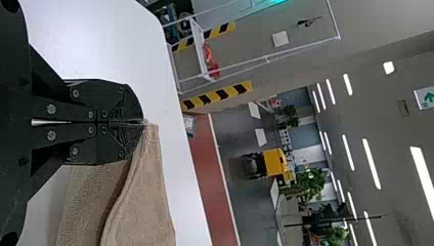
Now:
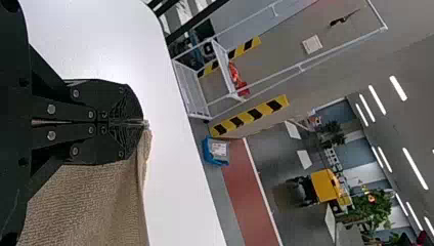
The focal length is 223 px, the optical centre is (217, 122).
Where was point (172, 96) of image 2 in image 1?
[172, 93]
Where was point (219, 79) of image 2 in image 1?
[192, 56]
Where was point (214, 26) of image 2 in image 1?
[193, 3]
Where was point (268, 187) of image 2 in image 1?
[226, 159]
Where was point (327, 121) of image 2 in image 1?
[285, 104]
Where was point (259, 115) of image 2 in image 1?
[225, 96]
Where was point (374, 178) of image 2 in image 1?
[316, 159]
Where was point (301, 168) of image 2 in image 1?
[256, 145]
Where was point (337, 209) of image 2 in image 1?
[282, 183]
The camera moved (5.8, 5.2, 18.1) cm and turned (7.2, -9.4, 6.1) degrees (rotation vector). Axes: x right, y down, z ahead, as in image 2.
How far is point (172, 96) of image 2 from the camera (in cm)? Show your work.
Match in image 1: (172, 93)
Lens distortion: small
Corrected for the turn = (172, 93) rotated by (-7.2, 9.4, -6.1) degrees = (208, 124)
Disparity in x = 208 - 172 = 36 px
Pixels from centre = 208 - 217 = -9 px
Depth = (focal length * move right - pixels from centre * move ahead) / disparity = (223 * 5.8 - (-9) * 18.1) / 36 = (1293.4 - (-162.9)) / 36 = 1456.3 / 36 = 40.5 cm
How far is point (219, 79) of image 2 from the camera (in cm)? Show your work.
Match in image 1: (192, 56)
Lens distortion: small
Corrected for the turn = (192, 56) rotated by (-7.2, 9.4, -6.1) degrees = (224, 87)
Disparity in y = 87 - 79 = 8 px, too small to triangulate
Estimated depth: about 221.0 cm
